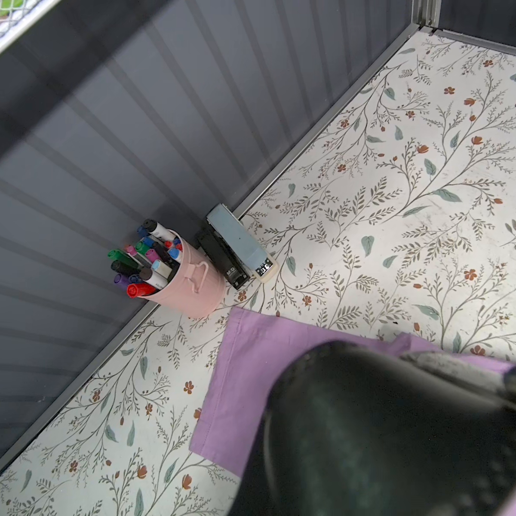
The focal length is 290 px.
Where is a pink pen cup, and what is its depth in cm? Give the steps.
Pixel: (193, 293)
Opposite edges: (175, 309), (208, 258)
Span in the image = √((208 - 175)² + (309 - 258)²) = 61 px
Physical span ≈ 8.2 cm
Depth = focal length × physical span / span in the image = 290 × 8.2 / 61 = 39.0 cm
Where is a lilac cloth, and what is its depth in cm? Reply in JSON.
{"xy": [265, 341], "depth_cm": 40.9}
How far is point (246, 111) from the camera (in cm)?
45.8
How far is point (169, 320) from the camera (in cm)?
48.2
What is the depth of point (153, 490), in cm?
38.7
